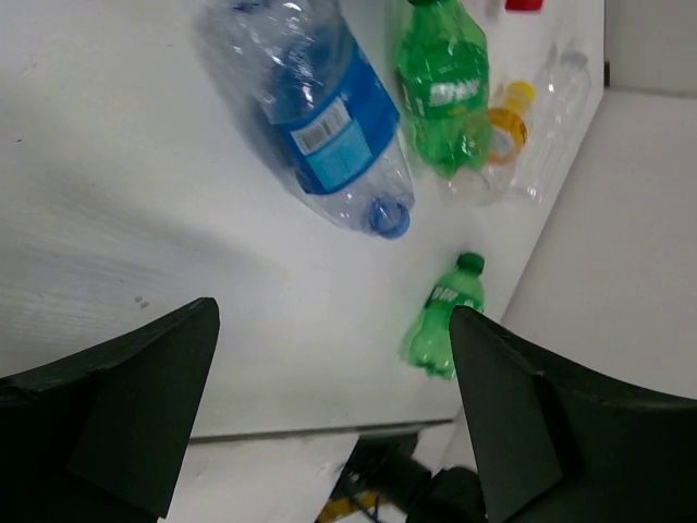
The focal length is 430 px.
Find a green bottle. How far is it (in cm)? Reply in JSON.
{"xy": [427, 349], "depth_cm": 47.7}
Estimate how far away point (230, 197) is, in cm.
24.5
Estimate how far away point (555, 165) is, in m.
0.736
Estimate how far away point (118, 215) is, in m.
0.200
